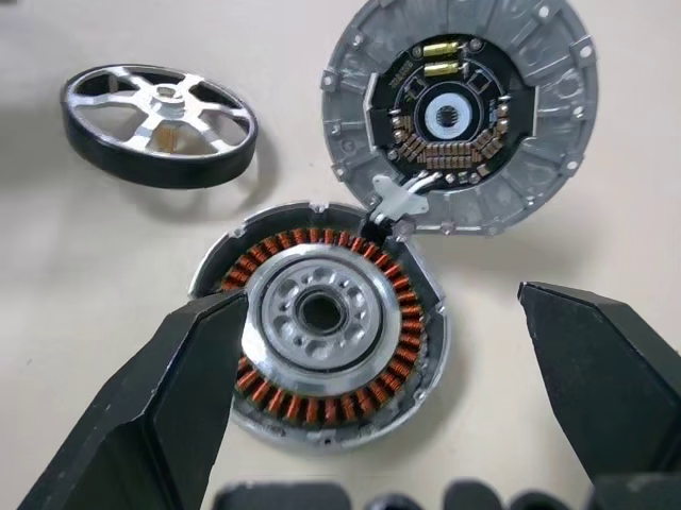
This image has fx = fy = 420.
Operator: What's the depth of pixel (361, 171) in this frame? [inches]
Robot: 7 inches.
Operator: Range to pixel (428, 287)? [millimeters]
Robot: 166 millimeters.
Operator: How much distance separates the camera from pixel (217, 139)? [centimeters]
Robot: 19 centimeters.
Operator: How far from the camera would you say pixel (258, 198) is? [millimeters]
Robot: 210 millimeters.
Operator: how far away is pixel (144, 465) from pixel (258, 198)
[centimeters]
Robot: 16 centimeters.
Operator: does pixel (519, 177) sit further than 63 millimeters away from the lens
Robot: Yes.
